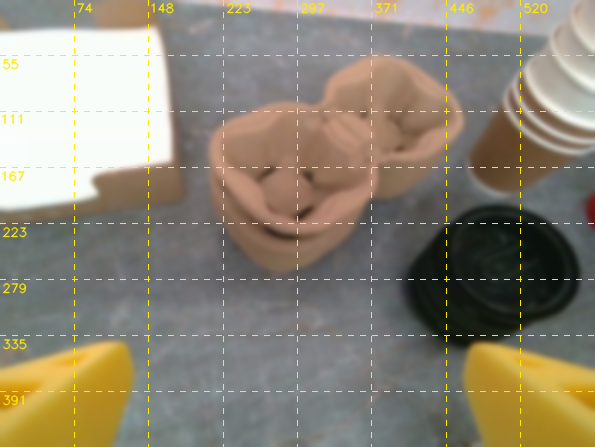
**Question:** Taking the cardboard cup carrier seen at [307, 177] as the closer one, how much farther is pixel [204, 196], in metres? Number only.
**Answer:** 0.049

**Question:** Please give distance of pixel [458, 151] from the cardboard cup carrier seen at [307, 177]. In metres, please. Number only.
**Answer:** 0.211

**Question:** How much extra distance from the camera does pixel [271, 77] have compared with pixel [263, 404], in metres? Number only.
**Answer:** 0.156

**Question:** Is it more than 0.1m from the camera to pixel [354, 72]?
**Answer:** Yes

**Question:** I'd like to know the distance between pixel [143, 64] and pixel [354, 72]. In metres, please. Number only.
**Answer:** 0.197

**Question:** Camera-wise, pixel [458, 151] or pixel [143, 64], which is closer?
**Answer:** pixel [143, 64]

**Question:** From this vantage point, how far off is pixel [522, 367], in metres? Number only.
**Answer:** 0.075

